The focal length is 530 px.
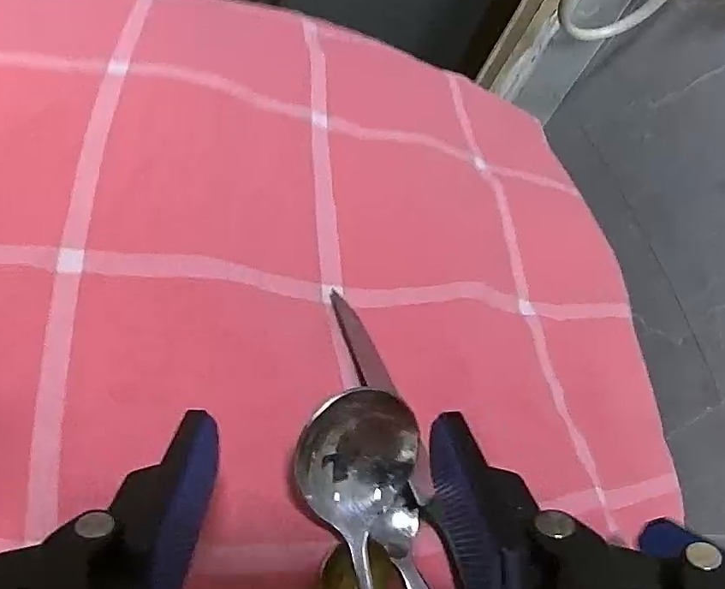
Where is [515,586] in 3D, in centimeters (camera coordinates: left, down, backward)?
(-2.5, 4.5, -7.1)

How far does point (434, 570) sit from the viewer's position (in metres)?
0.16

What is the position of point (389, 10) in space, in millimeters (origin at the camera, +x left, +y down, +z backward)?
(-69, -640, -1070)

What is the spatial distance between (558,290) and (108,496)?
0.23 m

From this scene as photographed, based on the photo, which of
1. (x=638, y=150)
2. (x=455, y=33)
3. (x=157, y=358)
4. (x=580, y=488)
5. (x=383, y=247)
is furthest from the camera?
(x=455, y=33)

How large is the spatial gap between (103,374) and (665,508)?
10.19 inches

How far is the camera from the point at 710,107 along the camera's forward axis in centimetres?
58.3

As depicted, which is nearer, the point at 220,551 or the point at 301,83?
the point at 220,551

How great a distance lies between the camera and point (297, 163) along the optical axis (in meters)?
0.24

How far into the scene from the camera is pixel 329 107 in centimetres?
26.9

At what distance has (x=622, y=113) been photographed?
741 mm

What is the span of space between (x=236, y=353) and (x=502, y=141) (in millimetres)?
246

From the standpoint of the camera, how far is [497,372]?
22.1 cm

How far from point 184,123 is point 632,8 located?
31.14 inches

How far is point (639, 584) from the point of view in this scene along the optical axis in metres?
0.07

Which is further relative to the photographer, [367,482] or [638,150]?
[638,150]

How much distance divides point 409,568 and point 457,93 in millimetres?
301

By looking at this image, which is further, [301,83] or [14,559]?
[301,83]

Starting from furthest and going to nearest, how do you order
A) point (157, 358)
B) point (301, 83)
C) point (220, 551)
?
1. point (301, 83)
2. point (157, 358)
3. point (220, 551)

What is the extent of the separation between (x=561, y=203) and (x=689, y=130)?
0.48 m

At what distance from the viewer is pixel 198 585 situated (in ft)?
0.43

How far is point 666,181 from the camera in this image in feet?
2.19

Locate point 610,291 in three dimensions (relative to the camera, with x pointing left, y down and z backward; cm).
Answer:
(-15.0, -0.2, -29.3)
